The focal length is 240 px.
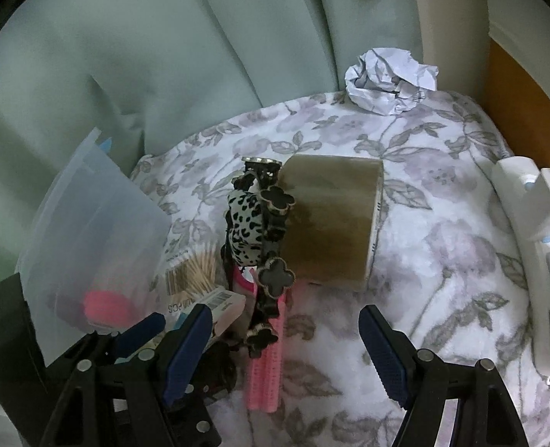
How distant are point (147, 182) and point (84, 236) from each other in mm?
251

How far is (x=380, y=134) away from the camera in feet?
0.75

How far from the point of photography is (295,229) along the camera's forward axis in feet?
0.38

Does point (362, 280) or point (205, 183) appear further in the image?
point (205, 183)

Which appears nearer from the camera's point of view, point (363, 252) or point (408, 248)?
point (363, 252)

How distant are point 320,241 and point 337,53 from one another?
0.840 ft

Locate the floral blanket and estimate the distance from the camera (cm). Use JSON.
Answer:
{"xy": [412, 318], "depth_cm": 13.0}

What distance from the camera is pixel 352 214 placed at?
0.339 ft

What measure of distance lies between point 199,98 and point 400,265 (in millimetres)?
354

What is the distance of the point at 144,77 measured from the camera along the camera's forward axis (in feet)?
0.86

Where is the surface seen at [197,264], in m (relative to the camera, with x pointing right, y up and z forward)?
(-0.070, -0.036, 0.201)

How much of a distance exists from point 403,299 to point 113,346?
0.22m

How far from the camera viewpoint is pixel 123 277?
0.22 m

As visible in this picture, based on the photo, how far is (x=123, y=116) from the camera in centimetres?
38.0

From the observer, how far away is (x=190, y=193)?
31.1cm

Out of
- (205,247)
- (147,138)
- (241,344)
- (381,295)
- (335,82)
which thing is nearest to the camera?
(381,295)

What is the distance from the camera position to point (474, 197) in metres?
0.15

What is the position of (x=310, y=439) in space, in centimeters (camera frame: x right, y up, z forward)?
(2.3, -14.8, 11.0)

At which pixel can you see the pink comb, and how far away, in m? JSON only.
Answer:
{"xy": [266, 368], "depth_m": 0.135}
